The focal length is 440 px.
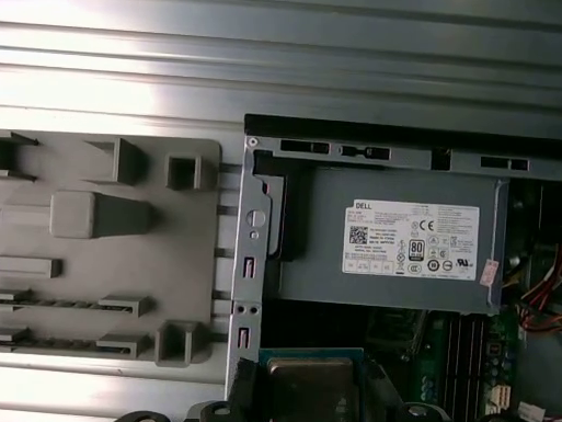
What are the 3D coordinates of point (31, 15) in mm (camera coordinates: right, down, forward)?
(-240, -187, 412)

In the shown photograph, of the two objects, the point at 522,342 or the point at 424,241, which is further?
the point at 522,342

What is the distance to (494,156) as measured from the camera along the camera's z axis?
9.53 inches

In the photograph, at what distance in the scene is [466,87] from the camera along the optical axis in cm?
41.4

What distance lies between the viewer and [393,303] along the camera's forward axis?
249mm

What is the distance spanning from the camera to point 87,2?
0.413 meters

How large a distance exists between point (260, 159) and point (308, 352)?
0.118 meters

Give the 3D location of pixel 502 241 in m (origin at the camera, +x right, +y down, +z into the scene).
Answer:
(0.128, 0.018, 0.250)

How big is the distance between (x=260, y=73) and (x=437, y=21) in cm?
17.7

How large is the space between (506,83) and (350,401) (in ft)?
1.239

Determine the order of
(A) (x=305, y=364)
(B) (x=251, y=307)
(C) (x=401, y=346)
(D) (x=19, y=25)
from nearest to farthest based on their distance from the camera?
(A) (x=305, y=364), (B) (x=251, y=307), (C) (x=401, y=346), (D) (x=19, y=25)

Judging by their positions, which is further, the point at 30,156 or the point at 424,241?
the point at 30,156

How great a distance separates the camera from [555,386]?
406 mm

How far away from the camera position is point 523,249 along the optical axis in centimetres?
36.0

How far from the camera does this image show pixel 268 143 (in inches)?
9.46

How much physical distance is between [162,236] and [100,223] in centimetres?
12.8

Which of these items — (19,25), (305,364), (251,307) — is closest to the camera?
(305,364)

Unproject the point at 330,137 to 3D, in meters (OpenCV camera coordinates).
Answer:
(0.027, -0.040, 0.240)

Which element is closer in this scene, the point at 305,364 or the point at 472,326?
the point at 305,364

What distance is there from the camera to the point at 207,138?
0.406 meters

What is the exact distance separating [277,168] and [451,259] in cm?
11.3

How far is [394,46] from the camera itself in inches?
16.30

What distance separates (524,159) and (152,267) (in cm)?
30.9
